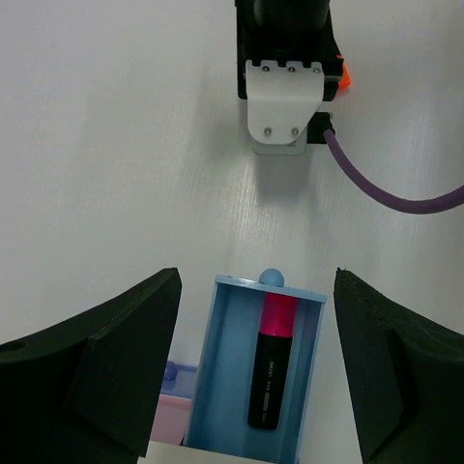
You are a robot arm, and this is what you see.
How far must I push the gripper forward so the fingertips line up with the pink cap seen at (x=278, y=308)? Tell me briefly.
Still 6.2 centimetres.
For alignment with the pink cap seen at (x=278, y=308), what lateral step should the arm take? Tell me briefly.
Looks like 1.4 centimetres to the right.
